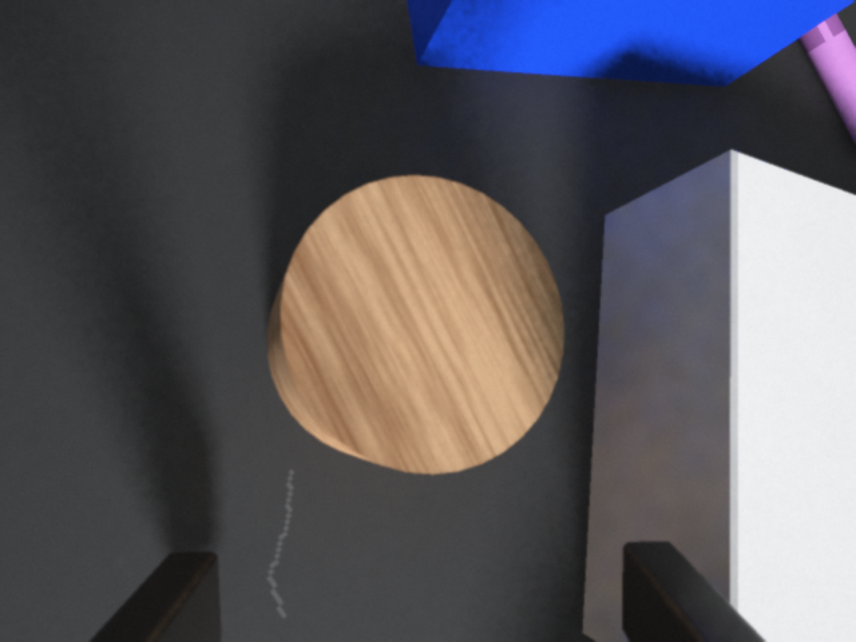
What distance along the pointing axis separates the jaws from pixel 154,218?
Answer:
1.8 centimeters.
How far across, left or right, is pixel 199,396 from the jaws?
Answer:
Left 3.8 centimeters.
For alignment with pixel 258,282, what lateral step should the arm take?
Answer:
Left 3.0 centimeters.
Does the cylinder lie closer than 8 centimeters to the tips of the claw? True or false?
Answer:
True.
Tell me whether pixel 154,218 sits left of the fingers. True or false?
Answer:
True.
